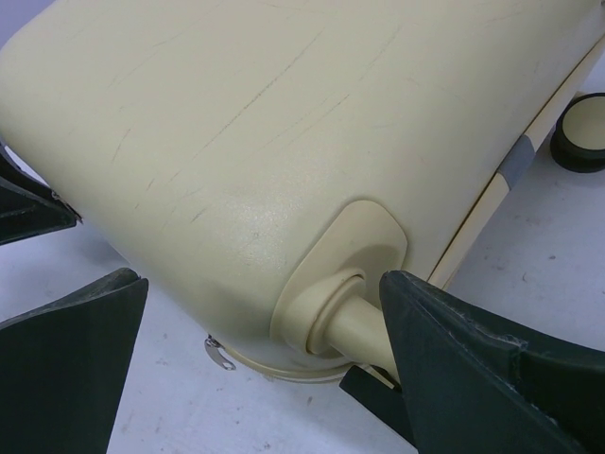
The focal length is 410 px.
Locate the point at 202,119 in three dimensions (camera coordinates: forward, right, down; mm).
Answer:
(213, -53, -57)

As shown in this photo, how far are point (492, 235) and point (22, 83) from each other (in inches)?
15.77

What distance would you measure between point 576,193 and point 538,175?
0.034 m

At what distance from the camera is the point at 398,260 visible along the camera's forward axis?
0.183m

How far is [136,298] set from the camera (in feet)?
0.456

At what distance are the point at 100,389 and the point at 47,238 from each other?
510 millimetres

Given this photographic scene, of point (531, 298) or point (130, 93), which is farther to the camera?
point (531, 298)

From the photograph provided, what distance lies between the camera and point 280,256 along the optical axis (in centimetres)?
17.1

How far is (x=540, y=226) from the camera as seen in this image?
14.64 inches

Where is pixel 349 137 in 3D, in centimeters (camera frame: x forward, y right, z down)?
(18.6, 2.1, -4.0)

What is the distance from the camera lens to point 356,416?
1.105 feet

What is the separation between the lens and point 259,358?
0.189m

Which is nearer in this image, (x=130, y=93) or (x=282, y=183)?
(x=282, y=183)

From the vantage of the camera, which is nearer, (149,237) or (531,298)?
(149,237)

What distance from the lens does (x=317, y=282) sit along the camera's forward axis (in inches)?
6.54

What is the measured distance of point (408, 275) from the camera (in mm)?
137

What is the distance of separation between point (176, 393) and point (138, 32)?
31.3cm
